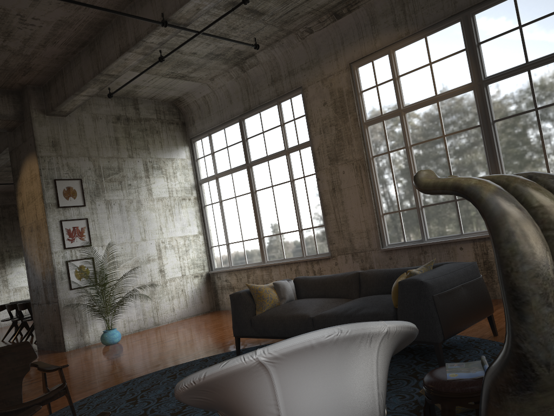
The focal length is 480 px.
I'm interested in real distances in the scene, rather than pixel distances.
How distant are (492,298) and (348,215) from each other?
9.39 ft

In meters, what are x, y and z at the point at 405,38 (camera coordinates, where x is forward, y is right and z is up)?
(7.90, 2.12, 3.05)

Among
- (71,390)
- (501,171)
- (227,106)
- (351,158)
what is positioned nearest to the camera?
(71,390)

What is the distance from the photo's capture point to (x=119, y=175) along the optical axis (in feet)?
34.8

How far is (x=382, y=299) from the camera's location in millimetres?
5052

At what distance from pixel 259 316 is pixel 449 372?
3519 millimetres

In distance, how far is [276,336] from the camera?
574 centimetres

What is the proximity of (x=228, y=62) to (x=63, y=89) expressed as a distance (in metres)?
3.27

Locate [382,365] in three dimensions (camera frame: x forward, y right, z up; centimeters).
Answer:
(183, 40, -54)

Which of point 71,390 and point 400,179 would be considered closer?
point 71,390

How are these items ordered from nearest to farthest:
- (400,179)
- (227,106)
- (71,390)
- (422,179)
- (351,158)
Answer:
(422,179), (71,390), (400,179), (351,158), (227,106)

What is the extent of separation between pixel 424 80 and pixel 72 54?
20.0 ft

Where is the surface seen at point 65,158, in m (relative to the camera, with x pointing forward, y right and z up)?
(9.79, -4.32, 1.32)

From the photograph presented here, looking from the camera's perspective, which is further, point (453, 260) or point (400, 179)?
point (400, 179)

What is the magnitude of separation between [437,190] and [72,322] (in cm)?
944

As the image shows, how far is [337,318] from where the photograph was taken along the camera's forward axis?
5064 millimetres

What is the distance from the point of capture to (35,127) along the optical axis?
31.1 feet

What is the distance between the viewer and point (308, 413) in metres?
1.69

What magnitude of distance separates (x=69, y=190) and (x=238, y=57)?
14.4 ft

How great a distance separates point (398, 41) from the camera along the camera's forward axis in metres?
8.01

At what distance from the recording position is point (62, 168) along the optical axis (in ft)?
31.9

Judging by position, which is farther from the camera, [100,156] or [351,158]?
[100,156]

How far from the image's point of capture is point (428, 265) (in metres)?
5.01
